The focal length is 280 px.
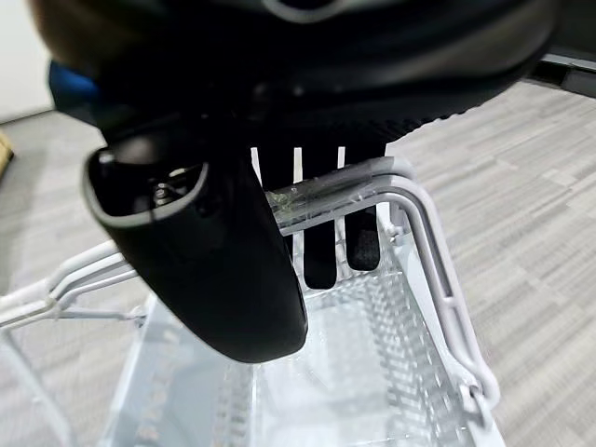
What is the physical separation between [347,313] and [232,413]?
231 mm

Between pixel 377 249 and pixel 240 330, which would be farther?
pixel 377 249

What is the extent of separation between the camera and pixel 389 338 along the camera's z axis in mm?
437

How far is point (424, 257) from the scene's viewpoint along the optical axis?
4.96 inches

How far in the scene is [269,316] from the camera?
0.073 meters

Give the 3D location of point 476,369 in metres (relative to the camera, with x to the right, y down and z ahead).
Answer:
(0.100, 0.075, 0.156)

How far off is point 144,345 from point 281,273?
28.8 cm

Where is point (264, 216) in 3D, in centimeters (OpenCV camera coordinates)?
(-0.8, -0.4, 6.5)

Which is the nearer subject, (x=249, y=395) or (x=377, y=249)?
(x=377, y=249)

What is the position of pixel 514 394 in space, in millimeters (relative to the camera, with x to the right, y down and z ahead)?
(455, 337, 585)

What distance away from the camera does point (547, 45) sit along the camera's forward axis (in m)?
0.052

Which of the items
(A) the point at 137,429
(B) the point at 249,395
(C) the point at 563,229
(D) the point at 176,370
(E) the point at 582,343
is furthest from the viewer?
(C) the point at 563,229

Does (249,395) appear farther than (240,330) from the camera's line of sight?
Yes

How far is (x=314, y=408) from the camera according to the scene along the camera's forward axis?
15.74 inches

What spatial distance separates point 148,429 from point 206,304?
0.290 metres

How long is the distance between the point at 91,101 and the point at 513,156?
5.168 feet

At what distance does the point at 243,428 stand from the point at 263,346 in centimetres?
38.4

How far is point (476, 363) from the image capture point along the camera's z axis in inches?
6.14

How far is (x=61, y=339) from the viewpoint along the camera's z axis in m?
0.849

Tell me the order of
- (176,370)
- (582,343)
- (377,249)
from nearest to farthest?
(377,249)
(176,370)
(582,343)

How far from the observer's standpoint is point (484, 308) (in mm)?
733

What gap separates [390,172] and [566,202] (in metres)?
1.273

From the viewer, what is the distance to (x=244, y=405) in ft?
1.307
